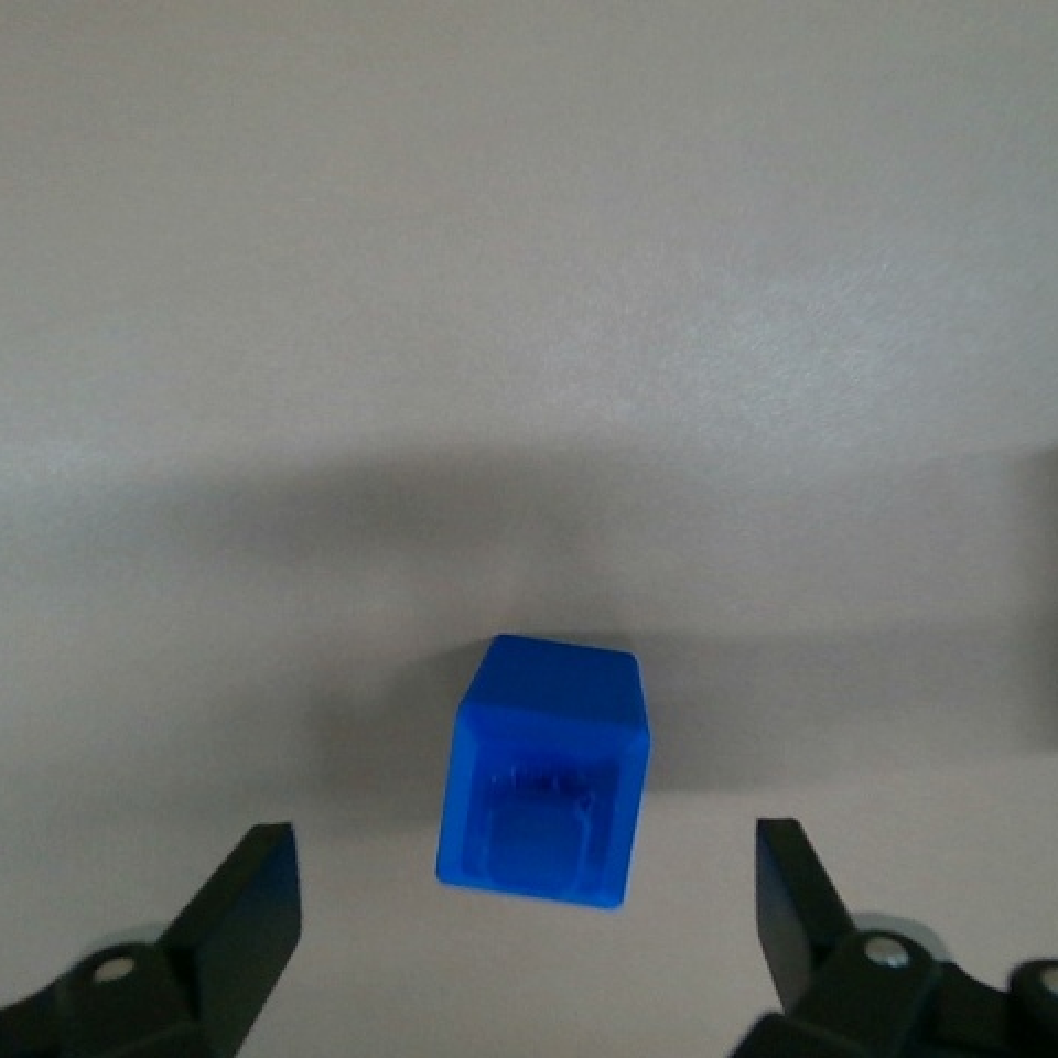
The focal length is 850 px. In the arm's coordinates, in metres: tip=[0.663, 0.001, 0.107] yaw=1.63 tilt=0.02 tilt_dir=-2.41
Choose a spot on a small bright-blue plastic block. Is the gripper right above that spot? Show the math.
Small bright-blue plastic block: pixel (549, 750)
Spot straight below the gripper: (549, 737)
Gap right in the image: about 0.000 m
Gap up in the image: about -0.003 m
Image right, in the arm's axes = (cos(yaw), sin(yaw)) = (cos(1.63), sin(1.63)) = (-0.059, 0.998)
Image up, in the arm's axes = (-sin(yaw), cos(yaw)) = (-0.998, -0.059)
Move = gap right * image right + gap up * image up = 0.000 * (-0.059, 0.998) + (-0.003) * (-0.998, -0.059) = (0.003, 0.000) m
Goal = tip + move = (0.663, 0.001) + (0.003, 0.000) = (0.666, 0.001) m
Distance to move = sqrt(0.003^2 + 0.000^2) = 0.003 m
Lined up (within 0.02 m)? 0.003 < 0.02, so yes
